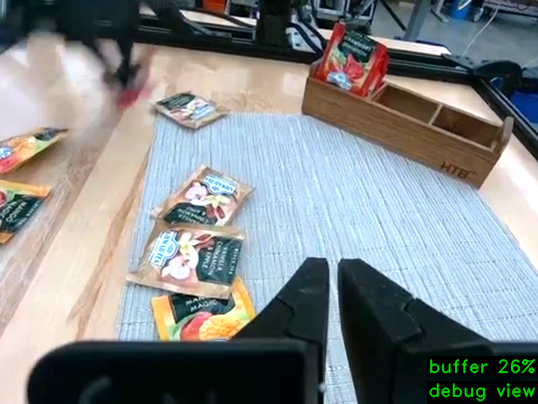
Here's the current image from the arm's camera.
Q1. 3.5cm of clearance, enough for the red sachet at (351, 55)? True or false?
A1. False.

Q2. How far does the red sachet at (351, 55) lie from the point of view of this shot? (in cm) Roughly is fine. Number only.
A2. 44

